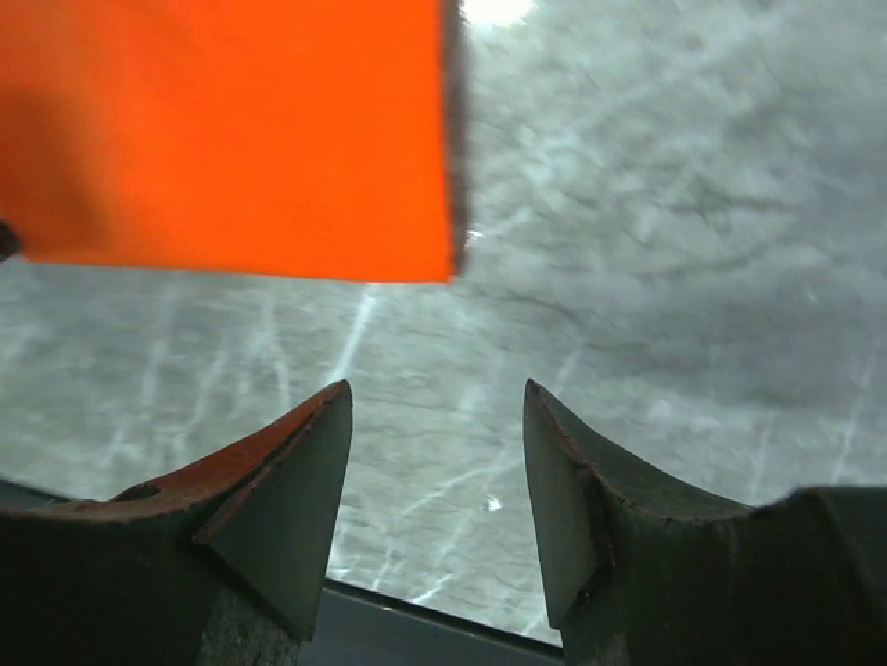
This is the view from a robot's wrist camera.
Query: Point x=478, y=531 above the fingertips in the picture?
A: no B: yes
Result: A
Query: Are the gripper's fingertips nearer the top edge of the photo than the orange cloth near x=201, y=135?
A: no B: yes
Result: A
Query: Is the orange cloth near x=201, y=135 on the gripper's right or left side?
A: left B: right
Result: A
